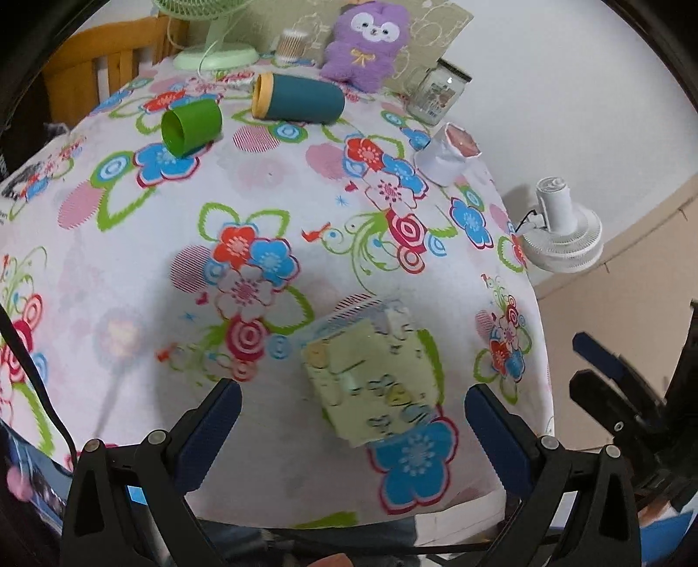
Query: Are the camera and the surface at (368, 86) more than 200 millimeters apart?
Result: Yep.
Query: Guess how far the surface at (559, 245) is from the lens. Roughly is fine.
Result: 571 millimeters.
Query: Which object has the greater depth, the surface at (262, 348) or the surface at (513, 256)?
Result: The surface at (513, 256).
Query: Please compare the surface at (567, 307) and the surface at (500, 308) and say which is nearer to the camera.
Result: The surface at (500, 308).
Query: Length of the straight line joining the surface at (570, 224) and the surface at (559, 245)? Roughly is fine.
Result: 76 millimeters.
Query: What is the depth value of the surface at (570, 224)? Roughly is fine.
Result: 543 millimeters.
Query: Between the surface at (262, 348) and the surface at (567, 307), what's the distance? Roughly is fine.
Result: 1315 millimeters.
